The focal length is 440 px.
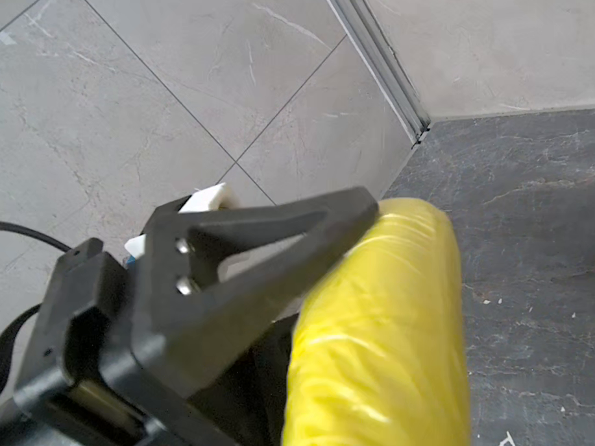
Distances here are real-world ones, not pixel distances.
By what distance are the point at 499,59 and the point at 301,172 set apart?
32.6 cm

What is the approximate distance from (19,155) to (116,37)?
0.161 metres

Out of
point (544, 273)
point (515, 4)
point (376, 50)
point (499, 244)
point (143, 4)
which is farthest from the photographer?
point (376, 50)

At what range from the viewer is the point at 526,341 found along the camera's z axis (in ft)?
1.144

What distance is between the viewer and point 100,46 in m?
0.564

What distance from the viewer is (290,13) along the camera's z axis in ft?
2.167

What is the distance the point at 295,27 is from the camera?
666 mm

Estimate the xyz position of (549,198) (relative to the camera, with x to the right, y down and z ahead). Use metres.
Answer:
(0.276, -0.026, 0.432)

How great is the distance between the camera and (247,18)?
633 mm

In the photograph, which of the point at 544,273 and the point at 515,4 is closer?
the point at 544,273

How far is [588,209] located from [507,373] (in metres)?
0.179

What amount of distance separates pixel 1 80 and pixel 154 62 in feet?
0.492

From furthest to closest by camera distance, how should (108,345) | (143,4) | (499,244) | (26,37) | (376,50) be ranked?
(376,50), (143,4), (26,37), (499,244), (108,345)

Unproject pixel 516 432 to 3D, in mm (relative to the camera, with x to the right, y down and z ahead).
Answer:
(172, 155, 308)

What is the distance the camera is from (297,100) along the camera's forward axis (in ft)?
2.233

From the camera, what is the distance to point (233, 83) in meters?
0.637

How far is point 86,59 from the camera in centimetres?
56.0

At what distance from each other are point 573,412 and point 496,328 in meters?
0.104

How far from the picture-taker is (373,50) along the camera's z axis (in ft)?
2.331

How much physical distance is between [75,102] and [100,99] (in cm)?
2.5

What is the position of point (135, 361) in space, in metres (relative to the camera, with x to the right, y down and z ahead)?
(-0.039, 0.033, 0.119)

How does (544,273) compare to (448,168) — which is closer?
(544,273)

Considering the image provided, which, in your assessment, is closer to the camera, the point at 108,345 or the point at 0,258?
the point at 108,345
